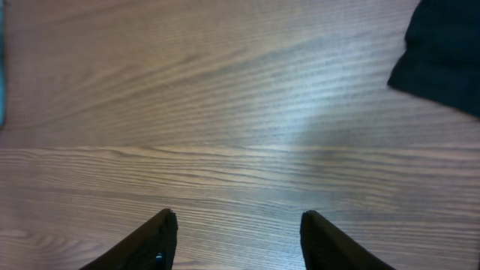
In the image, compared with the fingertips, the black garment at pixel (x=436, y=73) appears higher.
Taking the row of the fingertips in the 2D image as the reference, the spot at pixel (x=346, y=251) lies below it.
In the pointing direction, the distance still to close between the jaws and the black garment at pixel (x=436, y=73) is 16.1 cm.
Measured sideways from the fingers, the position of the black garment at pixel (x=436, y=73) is 18.7 cm right.
